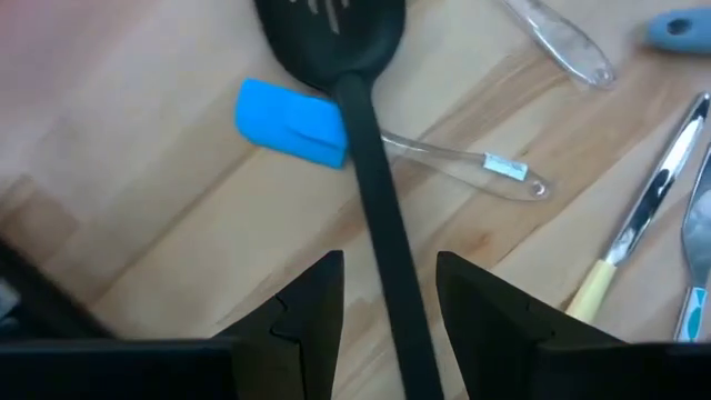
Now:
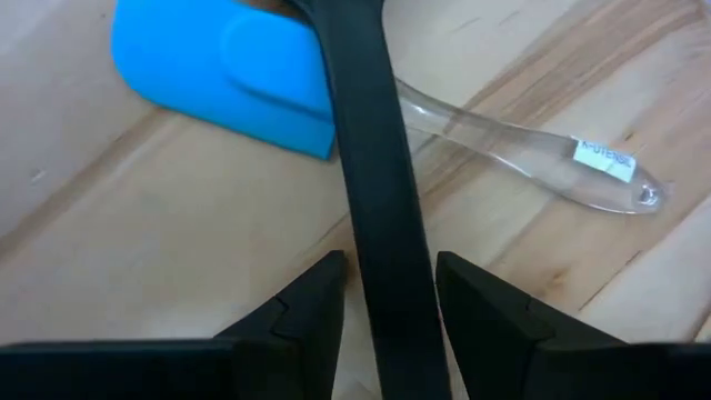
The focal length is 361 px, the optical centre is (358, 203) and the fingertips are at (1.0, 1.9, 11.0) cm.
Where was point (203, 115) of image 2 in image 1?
[276, 146]
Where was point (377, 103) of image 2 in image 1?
[372, 145]
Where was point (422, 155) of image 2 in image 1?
[395, 165]
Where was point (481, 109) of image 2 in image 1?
[429, 139]
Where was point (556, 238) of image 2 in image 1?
[481, 214]
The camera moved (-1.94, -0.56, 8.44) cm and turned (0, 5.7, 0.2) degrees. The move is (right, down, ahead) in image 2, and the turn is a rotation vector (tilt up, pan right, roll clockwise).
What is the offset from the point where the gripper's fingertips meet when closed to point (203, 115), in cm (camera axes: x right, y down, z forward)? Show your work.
Match in image 1: (276, 146)
Lens distortion: small
With the camera's turn undone = (276, 146) rotated by (0, -5.7, -0.2) degrees = (237, 145)
Disparity in x = 237 − 203 = 34 px
Pixels from centre = 237 − 358 = -121 px
Depth = (focal length × move right − pixels from centre × move ahead) / disparity = (361 × (-1.94) − (-121) × 8.44) / 34 = (-700.34 − (-1021.24)) / 34 = 320.9 / 34 = 9.4 cm
Right of the camera = (x − centre x) × depth / focal length = (203 − 358) × 9.4 / 361 = -4.0 cm
Down from the camera = (y − centre y) × depth / focal length = (115 − 203) × 9.4 / 361 = -2.3 cm
From the fingertips = (right, down, depth) − fingertips = (-4.0, -2.3, 9.4) − (1.0, 1.9, 11.0) = (-5.0, -4.2, -1.6) cm
Between the fingers? no
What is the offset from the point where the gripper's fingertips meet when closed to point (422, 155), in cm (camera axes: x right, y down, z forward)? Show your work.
Match in image 1: (395, 165)
Lens distortion: small
With the camera's turn undone = (395, 165) rotated by (0, -5.7, -0.2) degrees = (359, 165)
Disparity in x = 359 − 422 = -63 px
Pixels from centre = 359 − 358 = 1 px
Depth = (focal length × move right − pixels from centre × move ahead) / disparity = (361 × (-1.94) − 1 × 8.44) / (-63) = (-700.34 − 8.44) / (-63) = -708.78 / (-63) = 11.3 cm
Right of the camera = (x − centre x) × depth / focal length = (422 − 358) × 11.3 / 361 = 2.0 cm
Down from the camera = (y − centre y) × depth / focal length = (155 − 203) × 11.3 / 361 = -1.5 cm
From the fingertips = (right, down, depth) − fingertips = (2.0, -1.5, 11.3) − (1.0, 1.9, 11.0) = (1.0, -3.4, 0.3) cm
Between the fingers? no
